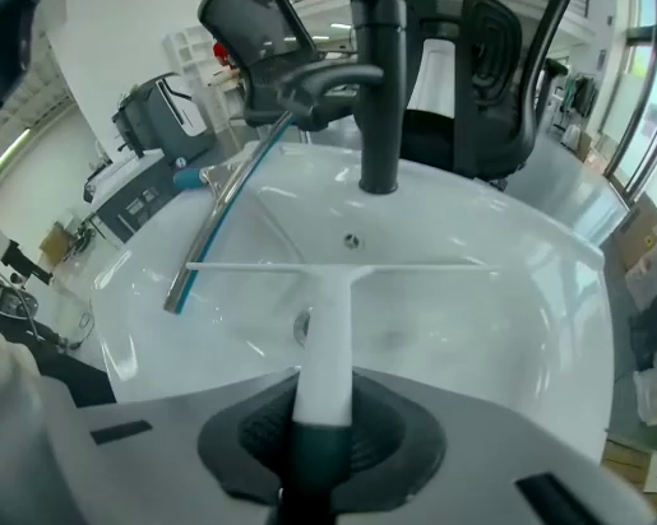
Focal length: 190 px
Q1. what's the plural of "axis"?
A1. axes

Q2. How much distance separates the camera from the spot at (332, 167)? I need it in mm. Digits only.
A2. 250

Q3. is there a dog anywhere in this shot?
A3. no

Q4. Depth of the point near (188, 180) from the viewer? I need it in mm. Digits only.
A4. 268

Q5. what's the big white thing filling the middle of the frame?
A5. a sink basin

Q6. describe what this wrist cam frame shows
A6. A white T-shaped tool is held over a glossy white sink basin with a black faucet and a metal squeegee with blue trim on it, with office chairs, a printer and boxes in the room behind.

